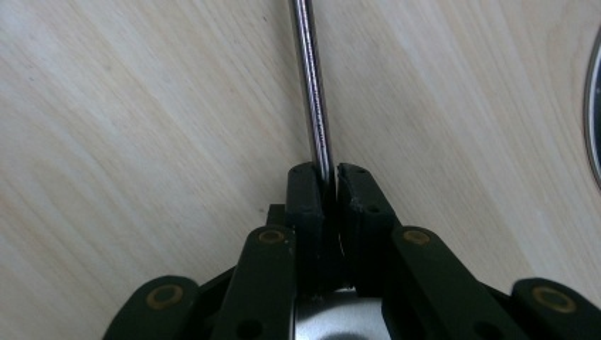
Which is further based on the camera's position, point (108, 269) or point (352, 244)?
point (108, 269)

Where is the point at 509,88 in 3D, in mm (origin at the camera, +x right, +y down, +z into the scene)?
(84, -33, 123)

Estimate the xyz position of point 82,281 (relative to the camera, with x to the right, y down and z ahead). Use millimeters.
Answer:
(-79, 41, 111)

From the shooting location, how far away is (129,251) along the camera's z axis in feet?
0.368

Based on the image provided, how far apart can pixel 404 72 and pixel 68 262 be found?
141 mm

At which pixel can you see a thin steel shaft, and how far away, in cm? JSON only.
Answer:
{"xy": [312, 85], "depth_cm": 8.5}

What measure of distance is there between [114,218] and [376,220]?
9.2 centimetres

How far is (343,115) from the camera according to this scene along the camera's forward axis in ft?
0.378

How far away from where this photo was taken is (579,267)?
14.5cm

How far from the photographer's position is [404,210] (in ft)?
0.414

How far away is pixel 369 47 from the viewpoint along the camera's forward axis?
0.112 m

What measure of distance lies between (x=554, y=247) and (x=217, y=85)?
0.536 ft

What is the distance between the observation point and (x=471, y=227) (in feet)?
0.433

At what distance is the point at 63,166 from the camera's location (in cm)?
10.4

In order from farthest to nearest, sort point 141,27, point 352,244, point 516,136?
point 516,136, point 141,27, point 352,244

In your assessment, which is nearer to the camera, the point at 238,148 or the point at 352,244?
the point at 352,244

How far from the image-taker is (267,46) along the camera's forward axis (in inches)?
4.20

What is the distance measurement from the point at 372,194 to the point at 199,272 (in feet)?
0.248
